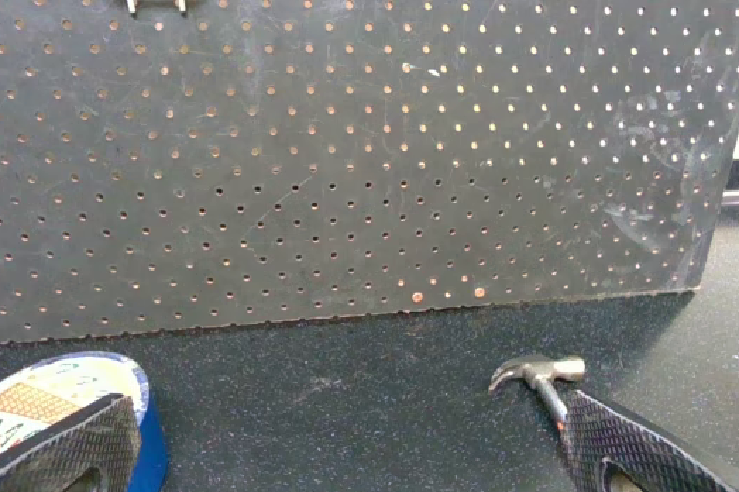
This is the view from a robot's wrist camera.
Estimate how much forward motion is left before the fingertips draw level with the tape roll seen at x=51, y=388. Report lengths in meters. About 0.104 metres
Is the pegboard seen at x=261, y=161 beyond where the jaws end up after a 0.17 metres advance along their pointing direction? Yep
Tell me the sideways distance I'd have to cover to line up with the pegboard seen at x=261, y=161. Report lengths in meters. Left 0.064 metres
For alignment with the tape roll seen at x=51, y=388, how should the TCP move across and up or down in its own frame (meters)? Left 0.160 metres, then down 0.101 metres
